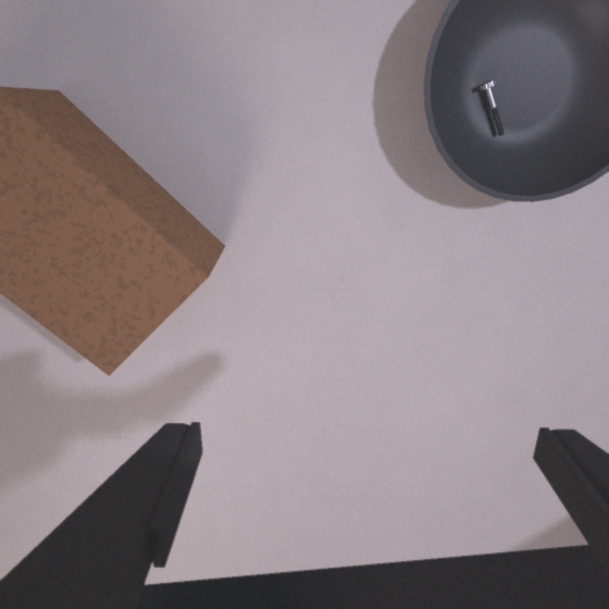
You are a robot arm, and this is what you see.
How far does the camera sit from the bolt at 493,104? Reply in plain English. Around 232 millimetres.
How far into the scene is the bowl at 530,94, counting from the camera? Reply in plain English. Roughly 234 millimetres.
Checking: how far is the bowl at 530,94 from the box at 89,232? Reply in plain English. Around 220 millimetres.
What's the depth to point 512,179? Reply in plain English. The depth is 236 millimetres.
